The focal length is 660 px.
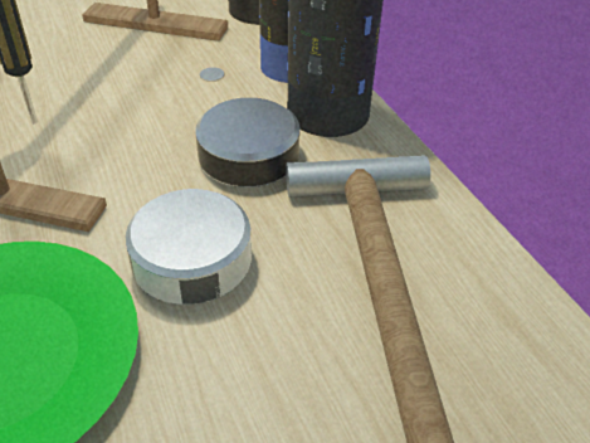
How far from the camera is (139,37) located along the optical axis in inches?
27.49

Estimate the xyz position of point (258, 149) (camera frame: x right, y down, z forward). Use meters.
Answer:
(-0.029, -0.056, 0.507)

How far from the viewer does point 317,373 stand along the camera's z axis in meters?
0.407

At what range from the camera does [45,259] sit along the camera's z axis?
1.478 feet

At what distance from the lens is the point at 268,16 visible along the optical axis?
0.598 m

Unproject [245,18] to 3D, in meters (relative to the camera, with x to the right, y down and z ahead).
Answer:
(-0.055, -0.225, 0.720)

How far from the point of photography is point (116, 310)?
0.421 meters

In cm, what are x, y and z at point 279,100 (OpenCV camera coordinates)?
(-1.5, -11.5, 61.7)

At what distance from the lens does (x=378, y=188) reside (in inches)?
20.20

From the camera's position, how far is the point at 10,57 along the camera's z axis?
0.485 metres

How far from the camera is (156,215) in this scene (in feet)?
1.482

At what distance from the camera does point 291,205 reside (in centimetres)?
51.3
